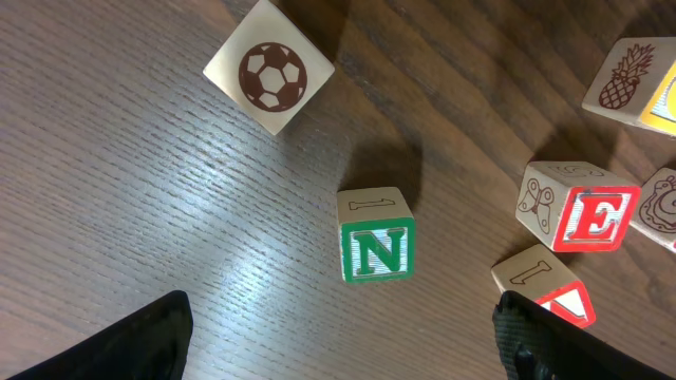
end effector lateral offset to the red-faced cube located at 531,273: 9 centimeters right
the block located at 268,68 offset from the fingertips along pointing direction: 4 centimeters
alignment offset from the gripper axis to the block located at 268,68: 2 centimeters left, 6 centimeters up
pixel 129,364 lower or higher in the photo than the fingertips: lower
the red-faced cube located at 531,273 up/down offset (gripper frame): 4 centimeters down
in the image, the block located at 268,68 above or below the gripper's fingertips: above
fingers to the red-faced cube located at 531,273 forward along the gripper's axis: 6 centimeters
